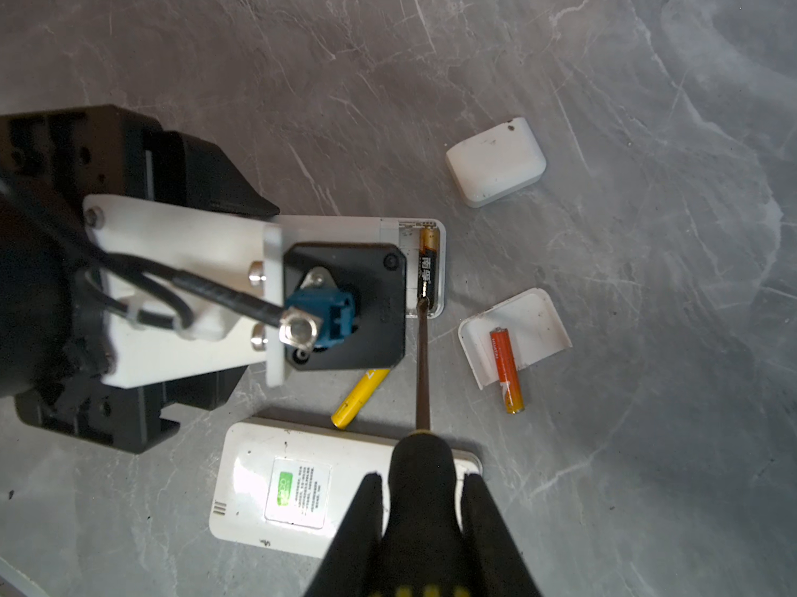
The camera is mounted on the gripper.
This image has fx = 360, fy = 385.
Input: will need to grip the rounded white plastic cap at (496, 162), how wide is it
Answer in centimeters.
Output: 5.4 cm
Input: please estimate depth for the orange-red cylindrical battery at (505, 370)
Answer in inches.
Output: 7.8 in
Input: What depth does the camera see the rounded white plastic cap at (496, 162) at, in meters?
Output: 0.216 m
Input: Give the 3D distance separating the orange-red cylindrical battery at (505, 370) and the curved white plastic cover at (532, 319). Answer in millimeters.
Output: 32 mm
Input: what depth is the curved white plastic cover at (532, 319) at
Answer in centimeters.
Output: 20.7 cm
